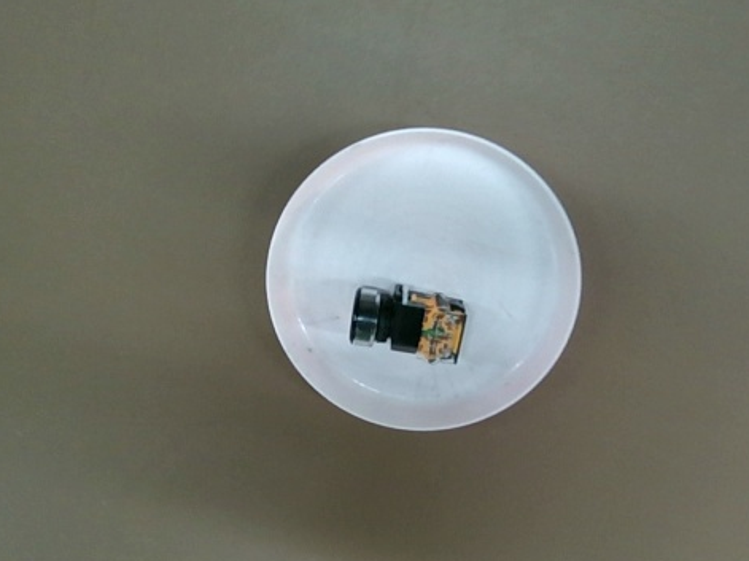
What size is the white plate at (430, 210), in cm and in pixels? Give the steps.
Actual size ≈ 18.4 cm
Edges: (267, 279), (579, 279)
Size in pixels = 579 - 267 = 312 px
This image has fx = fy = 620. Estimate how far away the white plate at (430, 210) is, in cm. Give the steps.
Depth = focal length × actual size / size in pixels = 620 × 18.4 / 312 = 36.6 cm
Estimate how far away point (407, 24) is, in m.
0.323
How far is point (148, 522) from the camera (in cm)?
47.1
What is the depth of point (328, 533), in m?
0.464
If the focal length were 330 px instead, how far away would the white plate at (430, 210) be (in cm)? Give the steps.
Depth = focal length × actual size / size in pixels = 330 × 18.4 / 312 = 19.5 cm
